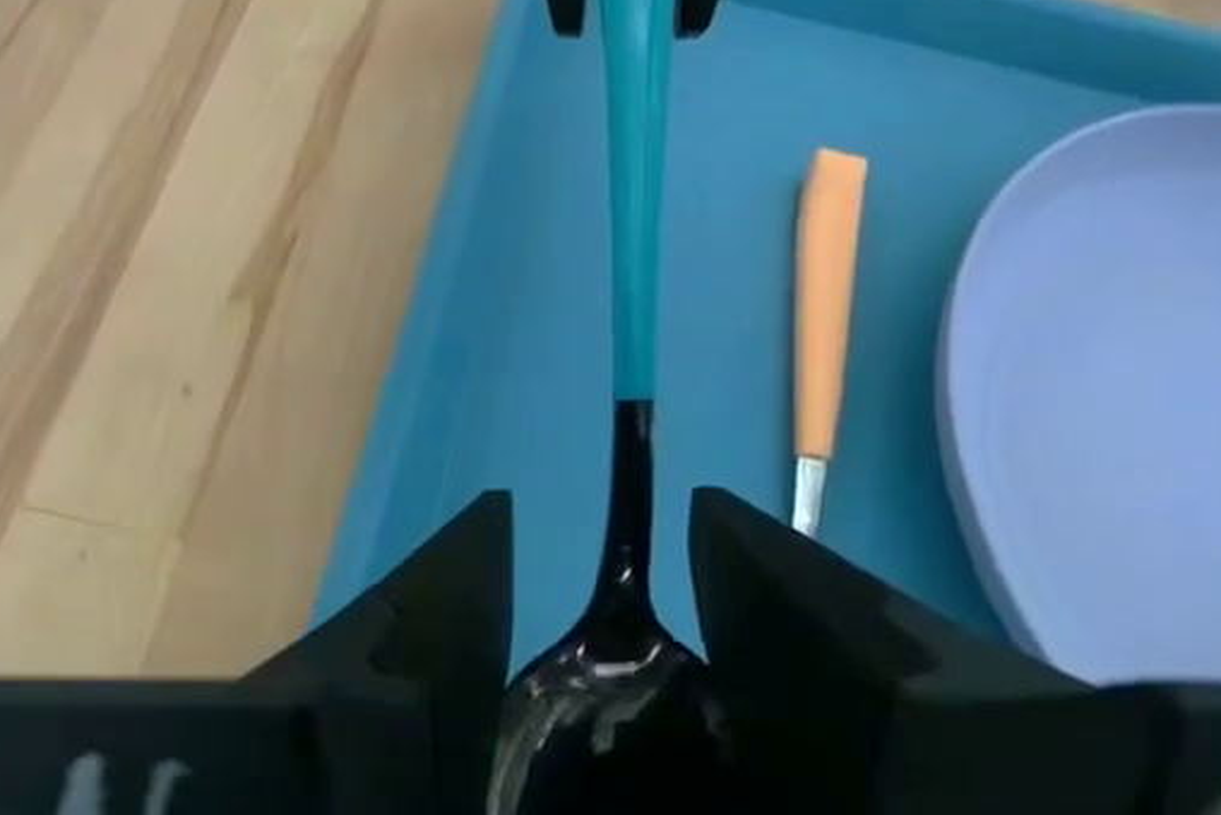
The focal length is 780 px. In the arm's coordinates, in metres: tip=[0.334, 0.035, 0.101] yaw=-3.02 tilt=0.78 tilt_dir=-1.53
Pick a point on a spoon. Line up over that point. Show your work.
Spoon: pixel (611, 739)
Spot straight below the gripper: (597, 518)
Offset right in the picture ≈ 0.001 m
Offset up in the picture ≈ -0.028 m
Picture right, in the arm's axes = (cos(yaw), sin(yaw)) = (cos(-3.02), sin(-3.02)) = (-0.993, -0.121)
Picture up, in the arm's axes = (-sin(yaw), cos(yaw)) = (0.121, -0.993)
Move = offset right × picture right + offset up × picture up = 0.001 × (-0.993, -0.121) + (-0.028) × (0.121, -0.993) = (-0.004, 0.028) m
New position = tip + move = (0.334, 0.035) + (-0.004, 0.028) = (0.330, 0.063) m
Distance to move = √((-0.004)² + 0.028²) = 0.028 m
Lined up before moving (within 0.02 m)? 0.028 ≥ 0.02, so no
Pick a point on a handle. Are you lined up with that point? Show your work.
Handle: pixel (837, 179)
Spot straight below the gripper: (597, 518)
Offset right in the picture ≈ 0.097 m
Offset up in the picture ≈ 0.134 m
Picture right, in the arm's axes = (cos(yaw), sin(yaw)) = (cos(-3.02), sin(-3.02)) = (-0.993, -0.121)
Picture up, in the arm's axes = (-sin(yaw), cos(yaw)) = (0.121, -0.993)
Move = offset right × picture right + offset up × picture up = 0.097 × (-0.993, -0.121) + 0.134 × (0.121, -0.993) = (-0.080, -0.145) m
New position = tip + move = (0.334, 0.035) + (-0.080, -0.145) = (0.254, -0.110) m
Distance to move = √((-0.080)² + (-0.145)²) = 0.166 m
Lined up (within 0.02 m)? 0.166 ≥ 0.02, so no
